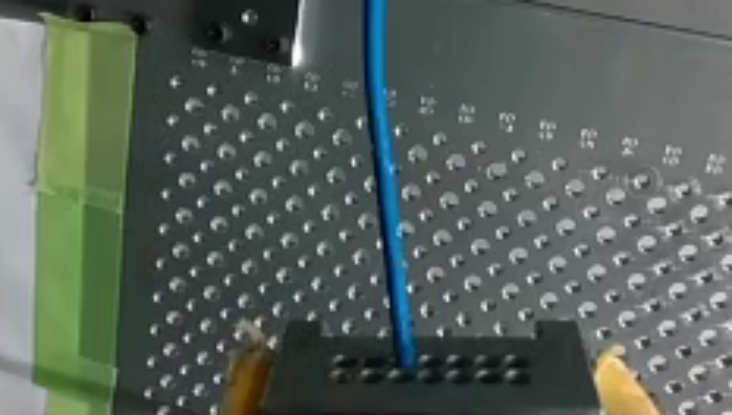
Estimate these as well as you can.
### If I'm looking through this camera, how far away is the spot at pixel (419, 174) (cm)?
47.7 cm

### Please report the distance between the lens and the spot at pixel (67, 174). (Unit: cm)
52.6 cm

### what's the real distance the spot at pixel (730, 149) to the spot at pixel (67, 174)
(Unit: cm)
34.4 cm

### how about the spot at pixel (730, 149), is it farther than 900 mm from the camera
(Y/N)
N

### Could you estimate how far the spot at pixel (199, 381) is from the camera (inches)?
21.2 in

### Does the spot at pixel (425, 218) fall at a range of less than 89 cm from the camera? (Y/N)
Y

